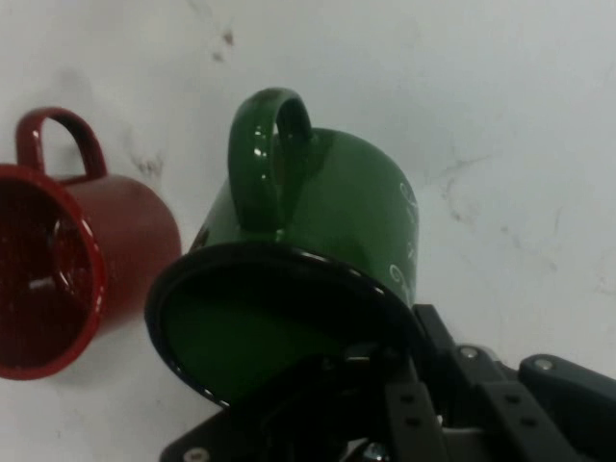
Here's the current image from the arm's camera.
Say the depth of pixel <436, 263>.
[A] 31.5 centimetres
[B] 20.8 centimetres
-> [A] 31.5 centimetres
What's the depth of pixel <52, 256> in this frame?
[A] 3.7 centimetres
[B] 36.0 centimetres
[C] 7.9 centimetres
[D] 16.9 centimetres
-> [B] 36.0 centimetres
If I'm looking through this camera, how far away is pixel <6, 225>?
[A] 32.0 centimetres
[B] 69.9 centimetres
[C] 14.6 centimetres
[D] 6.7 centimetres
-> [A] 32.0 centimetres
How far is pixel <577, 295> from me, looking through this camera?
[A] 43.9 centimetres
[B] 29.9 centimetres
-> [B] 29.9 centimetres
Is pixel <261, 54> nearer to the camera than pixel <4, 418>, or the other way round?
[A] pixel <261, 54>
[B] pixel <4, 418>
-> [A] pixel <261, 54>
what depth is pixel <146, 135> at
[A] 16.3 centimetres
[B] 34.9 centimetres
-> [B] 34.9 centimetres
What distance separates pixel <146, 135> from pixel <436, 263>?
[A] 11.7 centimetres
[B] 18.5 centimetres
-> [B] 18.5 centimetres
